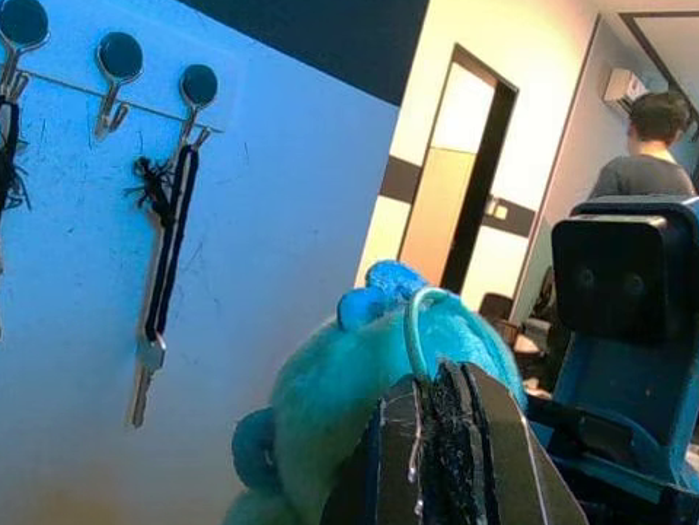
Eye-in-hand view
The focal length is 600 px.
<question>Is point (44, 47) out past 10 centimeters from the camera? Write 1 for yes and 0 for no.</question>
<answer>1</answer>
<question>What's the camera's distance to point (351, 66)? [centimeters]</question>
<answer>Depth: 37.8 centimeters.</answer>
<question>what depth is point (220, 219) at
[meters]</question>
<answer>0.327 meters from the camera.</answer>
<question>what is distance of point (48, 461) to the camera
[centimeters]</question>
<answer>I'd estimate 28.1 centimeters.</answer>
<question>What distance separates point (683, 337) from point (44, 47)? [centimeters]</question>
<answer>Roughly 26.3 centimeters.</answer>
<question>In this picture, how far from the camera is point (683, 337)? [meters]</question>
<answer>It's about 0.183 meters away.</answer>
